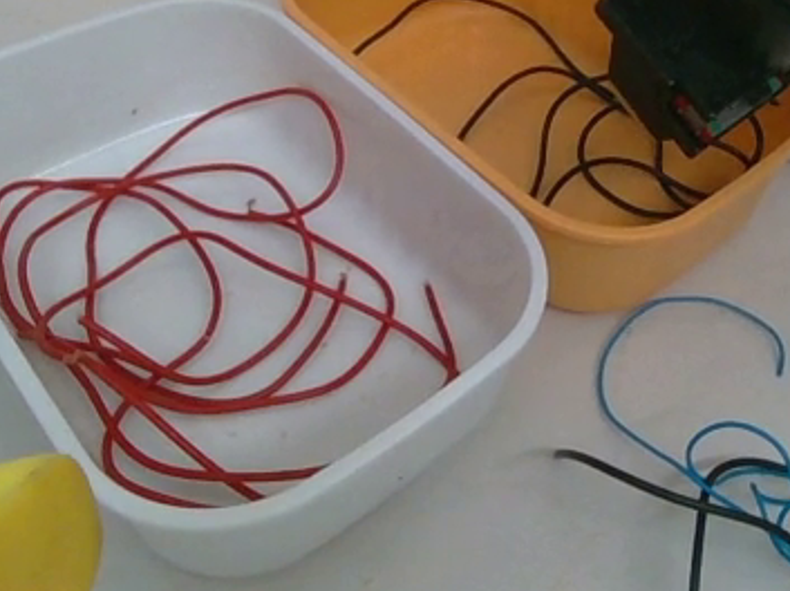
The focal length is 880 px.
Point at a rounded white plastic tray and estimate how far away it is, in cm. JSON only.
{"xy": [74, 104], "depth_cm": 38.9}
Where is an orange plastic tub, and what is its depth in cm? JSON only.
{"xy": [441, 61], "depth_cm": 48.7}
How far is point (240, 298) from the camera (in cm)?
35.6
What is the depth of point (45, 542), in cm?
8.6
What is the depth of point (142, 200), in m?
0.380
